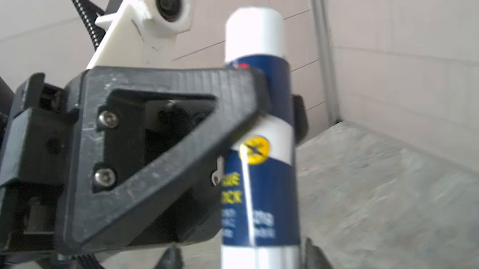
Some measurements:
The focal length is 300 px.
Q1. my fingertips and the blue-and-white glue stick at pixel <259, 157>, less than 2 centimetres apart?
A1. nope

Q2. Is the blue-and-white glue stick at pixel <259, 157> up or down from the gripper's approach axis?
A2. up

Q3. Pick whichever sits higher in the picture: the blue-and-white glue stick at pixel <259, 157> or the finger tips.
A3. the blue-and-white glue stick at pixel <259, 157>

